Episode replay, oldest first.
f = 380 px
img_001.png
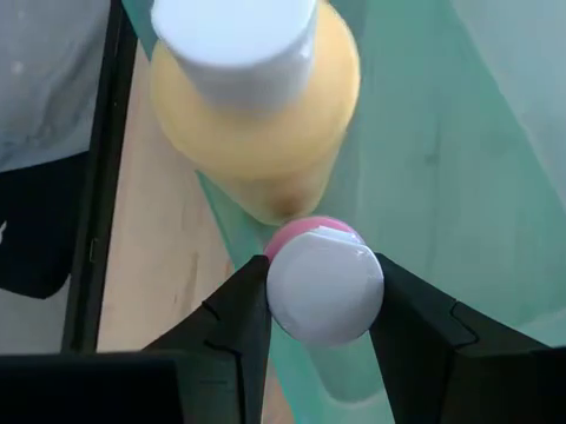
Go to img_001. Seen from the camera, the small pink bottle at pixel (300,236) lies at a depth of 9 cm.
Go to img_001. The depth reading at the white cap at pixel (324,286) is 9 cm.
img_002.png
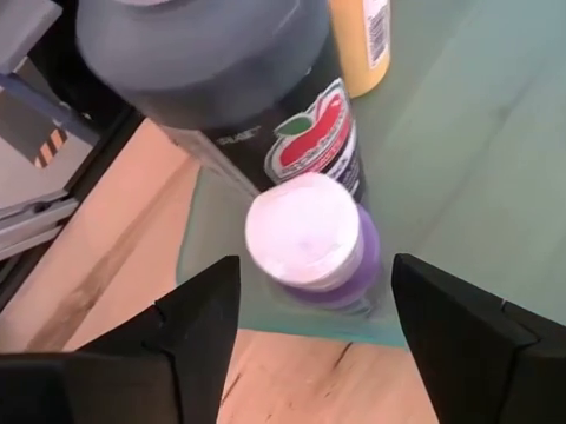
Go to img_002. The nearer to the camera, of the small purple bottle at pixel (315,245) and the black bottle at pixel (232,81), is the black bottle.
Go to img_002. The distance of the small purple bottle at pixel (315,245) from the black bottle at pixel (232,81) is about 4 cm.
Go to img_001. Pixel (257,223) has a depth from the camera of 22 cm.
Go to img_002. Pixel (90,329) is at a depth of 21 cm.
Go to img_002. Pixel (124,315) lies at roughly 21 cm from the camera.
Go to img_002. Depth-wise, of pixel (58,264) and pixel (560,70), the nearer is pixel (560,70).
